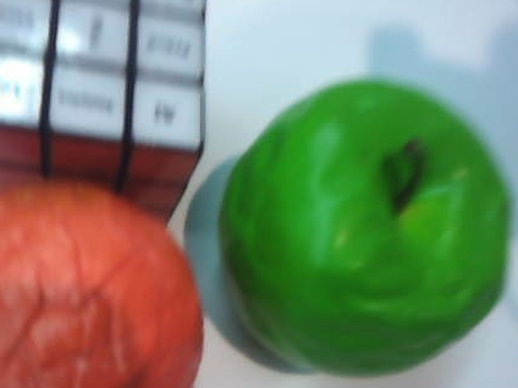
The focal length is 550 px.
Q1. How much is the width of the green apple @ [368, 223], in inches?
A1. 3.0

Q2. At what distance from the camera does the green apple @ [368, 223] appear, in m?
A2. 0.128

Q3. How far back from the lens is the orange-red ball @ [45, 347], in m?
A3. 0.105

